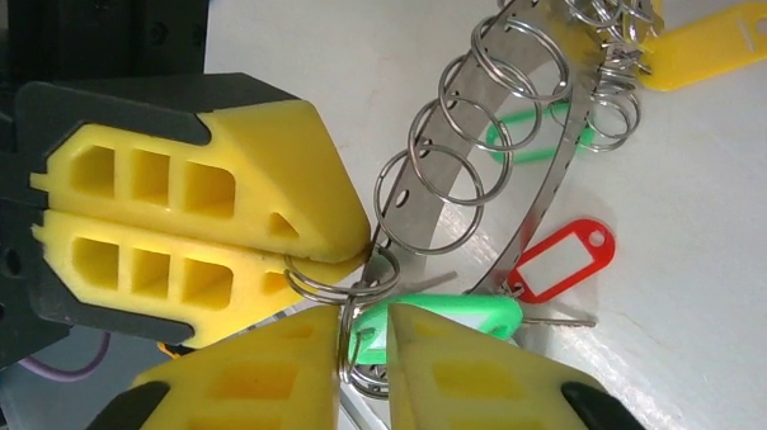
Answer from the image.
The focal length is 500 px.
<question>Mirror this picture across its vertical midline: is the yellow tag at pixel <723, 42> now right or left of centre?</question>
<answer>left</answer>
<question>With y pointing up, when moving the mouse from the red tag at pixel <579, 249> to the yellow tag at pixel <723, 42>, is the vertical offset positive or negative?</question>
<answer>positive</answer>
<question>Which direction, left or right in the image, do you nudge the red tag at pixel <579, 249> to move it nearer the yellow tag at pixel <723, 42>?</question>
<answer>right</answer>
<question>If the robot must leave behind whichever item appears nearer the top of the photo, which of the red tag at pixel <579, 249> or the yellow tag at pixel <723, 42> does it take?</question>
<answer>the red tag</answer>
